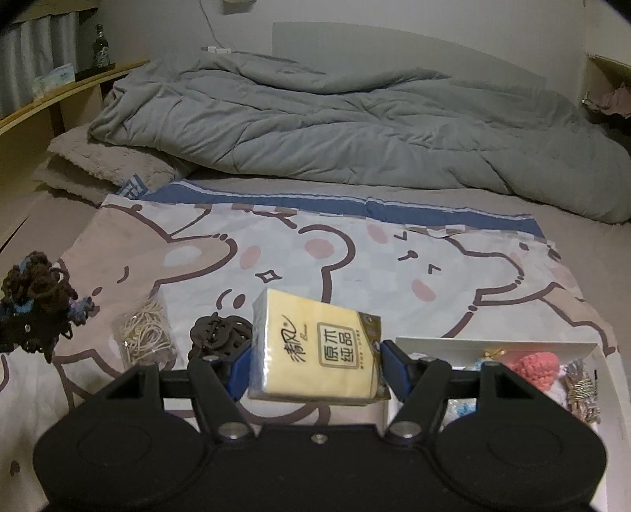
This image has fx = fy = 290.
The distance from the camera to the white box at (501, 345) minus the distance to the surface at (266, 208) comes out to -22.6 cm.
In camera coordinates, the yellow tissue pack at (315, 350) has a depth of 12.0 cm.
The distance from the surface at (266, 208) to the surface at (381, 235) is 20.8 cm.
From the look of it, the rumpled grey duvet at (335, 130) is 64.5 cm from the camera.
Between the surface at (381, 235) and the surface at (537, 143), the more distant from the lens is the surface at (537, 143).
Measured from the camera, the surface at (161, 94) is 54.6 cm away.
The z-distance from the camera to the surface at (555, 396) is 26.2 cm.
